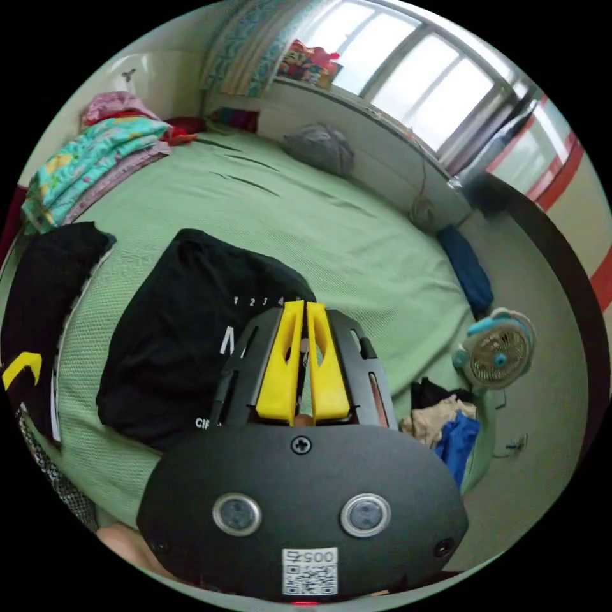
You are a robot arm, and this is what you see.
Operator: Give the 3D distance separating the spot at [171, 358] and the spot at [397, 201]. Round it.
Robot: 57 inches
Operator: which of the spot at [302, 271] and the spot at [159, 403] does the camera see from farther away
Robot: The spot at [302, 271]
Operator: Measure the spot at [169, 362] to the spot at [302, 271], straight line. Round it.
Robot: 12 inches
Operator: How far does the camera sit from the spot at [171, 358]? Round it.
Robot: 8 inches
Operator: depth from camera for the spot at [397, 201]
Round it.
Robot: 41 inches
